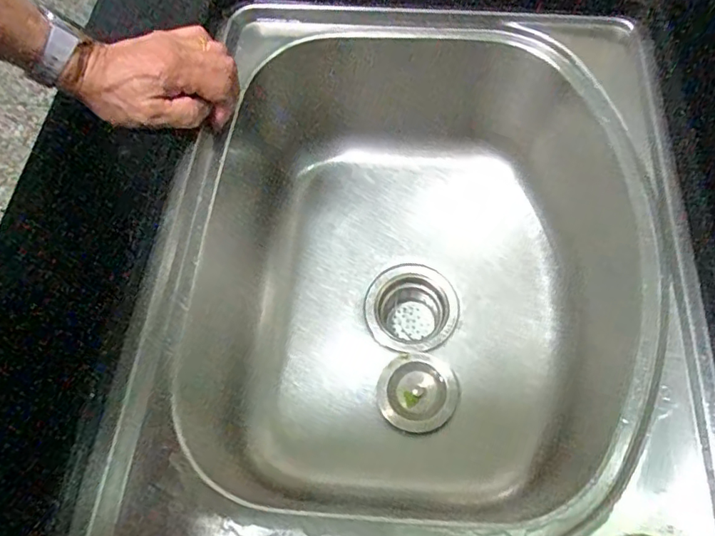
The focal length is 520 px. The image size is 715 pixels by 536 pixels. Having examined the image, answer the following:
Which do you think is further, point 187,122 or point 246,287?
point 246,287

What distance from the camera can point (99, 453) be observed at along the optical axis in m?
0.382

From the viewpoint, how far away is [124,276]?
42.6 cm

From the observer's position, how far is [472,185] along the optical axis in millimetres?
643

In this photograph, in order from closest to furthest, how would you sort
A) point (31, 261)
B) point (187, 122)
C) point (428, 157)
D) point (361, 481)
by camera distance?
1. point (31, 261)
2. point (187, 122)
3. point (361, 481)
4. point (428, 157)

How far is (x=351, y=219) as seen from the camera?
649 millimetres

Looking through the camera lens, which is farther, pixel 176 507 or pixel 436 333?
pixel 436 333

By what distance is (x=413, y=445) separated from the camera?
0.533 m

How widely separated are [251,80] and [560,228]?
0.424m

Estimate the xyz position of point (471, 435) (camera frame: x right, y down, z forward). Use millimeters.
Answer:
(118, 173, 531)

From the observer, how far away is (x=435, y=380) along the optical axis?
0.555 m

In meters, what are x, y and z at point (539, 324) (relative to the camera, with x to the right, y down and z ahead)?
(0.212, 0.066, 0.592)

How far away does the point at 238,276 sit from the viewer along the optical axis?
61.9cm

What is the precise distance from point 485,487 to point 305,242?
0.336 m

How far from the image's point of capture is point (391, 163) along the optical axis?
2.192ft

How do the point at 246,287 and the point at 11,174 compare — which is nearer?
the point at 246,287

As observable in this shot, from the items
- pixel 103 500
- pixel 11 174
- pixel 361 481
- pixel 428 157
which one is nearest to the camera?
pixel 103 500

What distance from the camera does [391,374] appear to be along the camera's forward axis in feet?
1.850

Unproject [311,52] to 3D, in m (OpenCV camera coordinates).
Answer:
(-0.047, -0.223, 0.544)

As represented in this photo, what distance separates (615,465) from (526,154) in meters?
0.396

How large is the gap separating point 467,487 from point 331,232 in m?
0.325

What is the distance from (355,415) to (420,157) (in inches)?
13.21

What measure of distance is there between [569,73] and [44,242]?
0.483 metres
